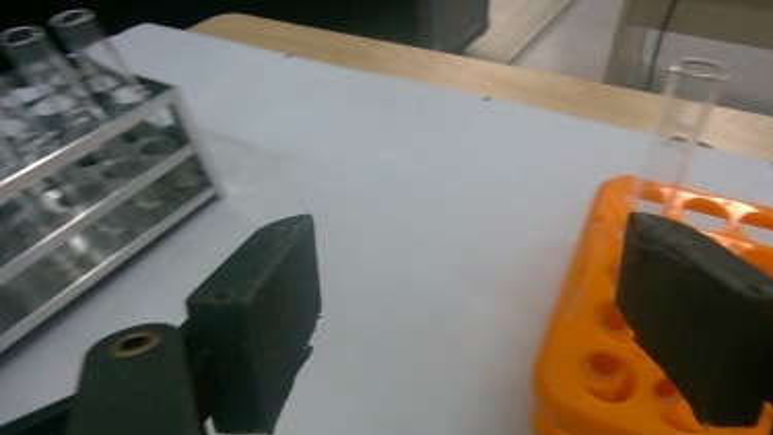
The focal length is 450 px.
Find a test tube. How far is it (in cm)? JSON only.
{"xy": [695, 75], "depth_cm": 13.4}
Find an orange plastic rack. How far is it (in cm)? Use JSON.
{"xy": [617, 427], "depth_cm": 13.1}
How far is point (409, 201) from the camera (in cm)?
27.3
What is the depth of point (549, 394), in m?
0.14
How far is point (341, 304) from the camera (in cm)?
22.2
